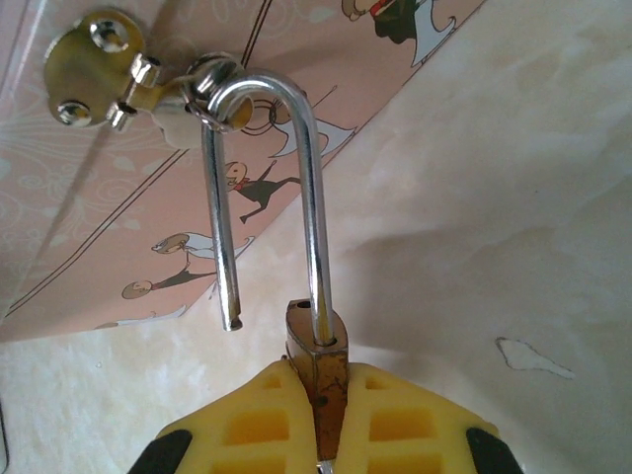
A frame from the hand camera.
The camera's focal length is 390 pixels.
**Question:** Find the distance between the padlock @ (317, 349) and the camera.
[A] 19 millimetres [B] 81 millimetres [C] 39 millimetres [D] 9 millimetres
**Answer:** [B]

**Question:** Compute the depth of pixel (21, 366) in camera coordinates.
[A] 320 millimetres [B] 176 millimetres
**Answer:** [A]

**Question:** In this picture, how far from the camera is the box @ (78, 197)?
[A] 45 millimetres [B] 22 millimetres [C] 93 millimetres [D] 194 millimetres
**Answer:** [C]

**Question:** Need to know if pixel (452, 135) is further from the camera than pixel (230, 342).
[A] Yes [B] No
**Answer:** [B]

